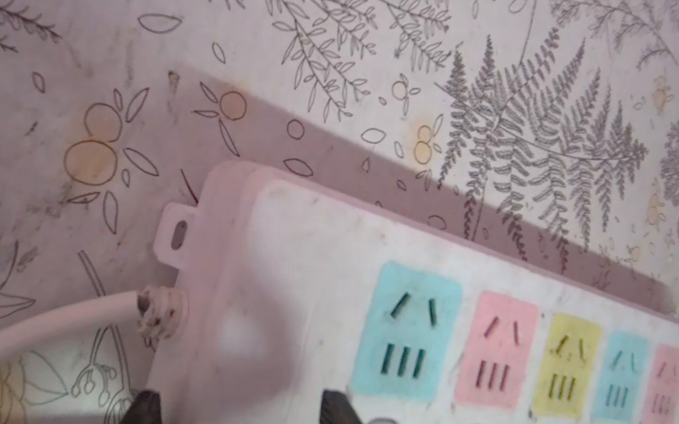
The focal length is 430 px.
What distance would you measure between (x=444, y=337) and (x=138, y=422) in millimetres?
91

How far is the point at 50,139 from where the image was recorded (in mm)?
91

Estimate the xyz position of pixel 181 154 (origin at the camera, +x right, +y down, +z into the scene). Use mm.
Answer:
(-44, -15, 112)

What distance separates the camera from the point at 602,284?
0.264 metres

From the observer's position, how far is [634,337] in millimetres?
216

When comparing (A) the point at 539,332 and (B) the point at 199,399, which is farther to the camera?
(A) the point at 539,332

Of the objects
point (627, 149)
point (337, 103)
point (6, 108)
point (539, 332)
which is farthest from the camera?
point (627, 149)

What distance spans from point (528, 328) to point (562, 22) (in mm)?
130

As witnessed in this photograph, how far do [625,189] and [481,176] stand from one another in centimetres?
11.5

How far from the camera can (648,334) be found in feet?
0.734

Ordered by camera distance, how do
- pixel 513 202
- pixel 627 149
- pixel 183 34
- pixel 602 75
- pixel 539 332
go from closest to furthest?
pixel 183 34 → pixel 539 332 → pixel 513 202 → pixel 602 75 → pixel 627 149

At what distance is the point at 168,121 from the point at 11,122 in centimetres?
3.8

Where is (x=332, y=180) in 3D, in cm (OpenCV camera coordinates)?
(-0.4, -1.0, 14.7)

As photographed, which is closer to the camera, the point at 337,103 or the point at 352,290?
the point at 352,290

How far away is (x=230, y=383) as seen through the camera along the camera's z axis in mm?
97

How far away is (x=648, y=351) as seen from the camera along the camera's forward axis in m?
0.226

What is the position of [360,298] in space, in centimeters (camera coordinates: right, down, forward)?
(0.4, 2.1, 11.8)

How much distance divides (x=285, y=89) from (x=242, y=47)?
18 mm

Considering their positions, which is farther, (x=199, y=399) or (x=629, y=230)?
(x=629, y=230)

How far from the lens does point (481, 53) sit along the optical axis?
0.600 feet

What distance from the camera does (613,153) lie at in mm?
255

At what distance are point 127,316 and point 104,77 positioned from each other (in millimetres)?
57

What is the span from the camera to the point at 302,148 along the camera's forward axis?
0.137 metres
